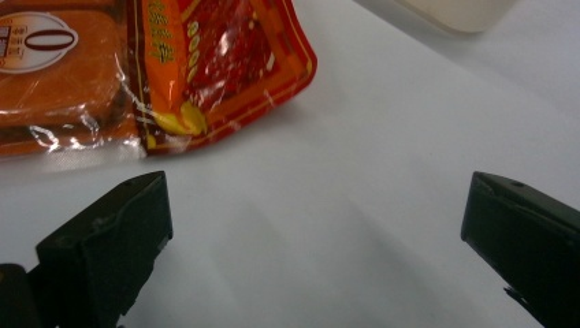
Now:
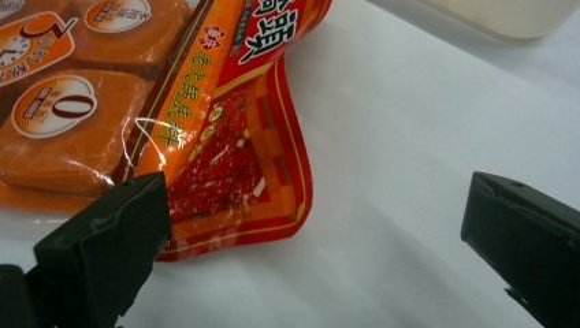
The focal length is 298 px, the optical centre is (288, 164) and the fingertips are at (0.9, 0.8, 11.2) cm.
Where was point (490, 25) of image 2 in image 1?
[438, 16]
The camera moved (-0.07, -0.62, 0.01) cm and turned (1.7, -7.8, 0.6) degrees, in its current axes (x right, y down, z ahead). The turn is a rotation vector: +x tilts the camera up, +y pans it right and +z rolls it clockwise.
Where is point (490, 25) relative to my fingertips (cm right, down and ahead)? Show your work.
Match in image 1: (438, 16)
Lens distortion: small, but the parallax is too slight for a reliable depth
Depth by eye ~ 16.8 cm
Right of the camera ~ 11.5 cm
Down from the camera ~ -8.0 cm
From the fingertips = (right, down, depth) - fingertips = (11.5, -8.0, 16.8) - (0.9, 0.8, 11.2) = (10.6, -8.8, 5.6) cm
Would the fingertips close on that exact spot? no
